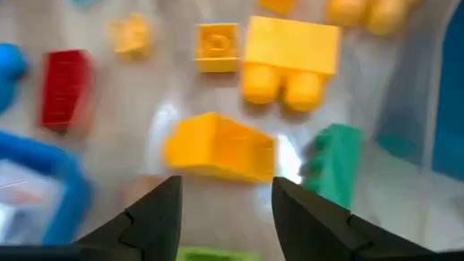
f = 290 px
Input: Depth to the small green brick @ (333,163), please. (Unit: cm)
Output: about 18.1 centimetres
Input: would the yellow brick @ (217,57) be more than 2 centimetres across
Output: yes
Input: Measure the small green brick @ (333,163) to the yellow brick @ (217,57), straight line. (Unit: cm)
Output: about 11.5 centimetres
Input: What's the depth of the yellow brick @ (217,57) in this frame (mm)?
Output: about 228 millimetres
